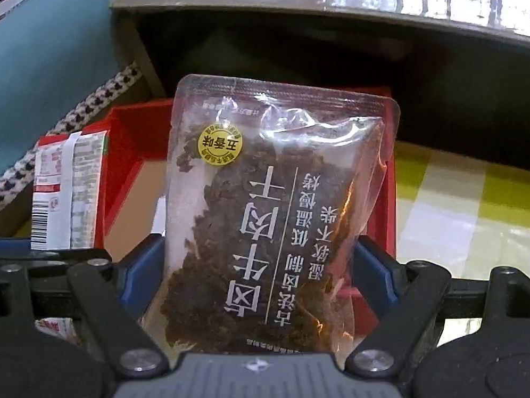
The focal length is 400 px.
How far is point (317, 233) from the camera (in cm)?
12.5
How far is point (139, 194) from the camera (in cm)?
39.8
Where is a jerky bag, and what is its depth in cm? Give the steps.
Location: (269, 206)
Opposite edges: (168, 209), (360, 232)
Apparent size = √((360 − 168)² + (232 − 209)²) = 193 px
True size ≈ 6.7 cm
Depth = focal length × true size ÷ apparent size = 400 × 6.7 ÷ 193 = 13.9 cm
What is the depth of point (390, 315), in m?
0.070
